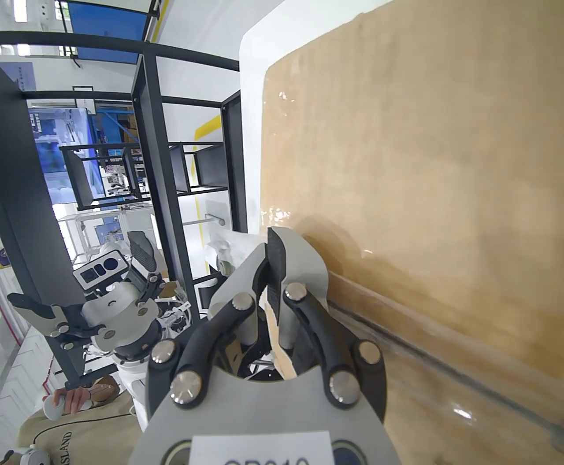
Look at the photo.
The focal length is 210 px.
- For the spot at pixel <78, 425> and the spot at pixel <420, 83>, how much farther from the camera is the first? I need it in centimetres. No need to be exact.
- 53 centimetres
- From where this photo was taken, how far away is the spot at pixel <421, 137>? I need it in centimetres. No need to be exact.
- 6 centimetres
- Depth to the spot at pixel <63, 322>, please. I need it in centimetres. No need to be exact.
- 19 centimetres
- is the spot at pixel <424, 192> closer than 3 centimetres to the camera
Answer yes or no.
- No
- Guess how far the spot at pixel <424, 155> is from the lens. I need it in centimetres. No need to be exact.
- 6 centimetres
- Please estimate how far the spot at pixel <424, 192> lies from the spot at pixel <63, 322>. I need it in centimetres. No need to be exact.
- 30 centimetres
